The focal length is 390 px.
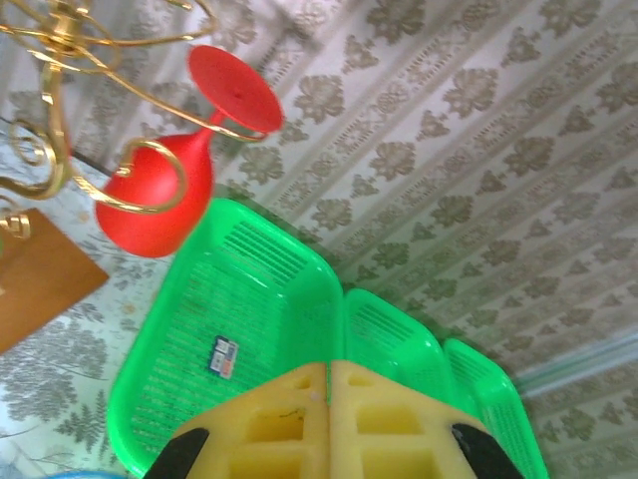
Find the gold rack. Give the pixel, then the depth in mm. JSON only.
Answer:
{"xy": [60, 60], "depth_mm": 208}

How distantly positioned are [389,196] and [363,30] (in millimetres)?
245

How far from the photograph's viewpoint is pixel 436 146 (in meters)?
0.553

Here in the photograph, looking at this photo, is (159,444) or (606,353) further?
(606,353)

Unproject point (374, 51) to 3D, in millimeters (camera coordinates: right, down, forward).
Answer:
(63, -228, 468)

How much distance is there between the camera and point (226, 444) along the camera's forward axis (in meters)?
0.060

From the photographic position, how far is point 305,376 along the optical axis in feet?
0.274

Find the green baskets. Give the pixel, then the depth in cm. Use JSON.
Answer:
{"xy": [250, 300], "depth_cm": 62.0}

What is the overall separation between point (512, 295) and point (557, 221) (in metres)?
0.194

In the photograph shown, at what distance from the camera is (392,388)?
0.076 m

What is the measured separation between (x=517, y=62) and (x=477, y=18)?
78 millimetres

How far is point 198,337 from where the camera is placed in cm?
52.1

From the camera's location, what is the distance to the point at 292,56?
1.558ft

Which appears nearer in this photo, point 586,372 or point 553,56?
point 553,56

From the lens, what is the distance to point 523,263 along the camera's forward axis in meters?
0.707

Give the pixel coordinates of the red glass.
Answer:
[159, 232]

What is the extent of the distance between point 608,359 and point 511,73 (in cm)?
72.5

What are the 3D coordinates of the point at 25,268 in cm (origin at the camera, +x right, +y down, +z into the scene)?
(-31.9, 3.1, 41.3)

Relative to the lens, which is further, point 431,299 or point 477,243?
point 431,299

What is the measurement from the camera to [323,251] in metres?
0.699
